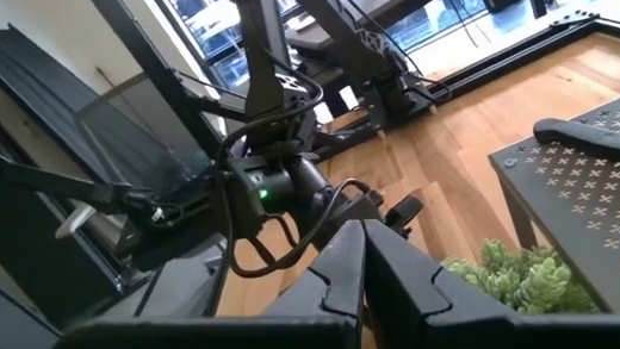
Distance of the spot at pixel [204, 69] from the lens? Measured from the camera, the spot at pixel [204, 69] is 3.74 m away.
If you stretched a string from the spot at pixel [315, 95] straight to the spot at pixel [29, 214], how long would it be? The estimated distance from the spot at pixel [29, 214] to the spot at pixel [315, 95] is 2.60 m.
the depth at the spot at pixel [74, 10]? The spot at pixel [74, 10] lies at roughly 3.01 m from the camera.
How far are the spot at pixel [259, 27] and the spot at pixel [204, 69] from each other? A string stretched from the spot at pixel [259, 27] to the spot at pixel [204, 69] would measure 3.54 m.
For this image, determine the depth of the spot at pixel [259, 27]. The spot at pixel [259, 27] has a depth from the camera of 0.43 m.
depth from camera for the spot at pixel [29, 214] The camera sees the spot at pixel [29, 214] at a depth of 2.41 m.
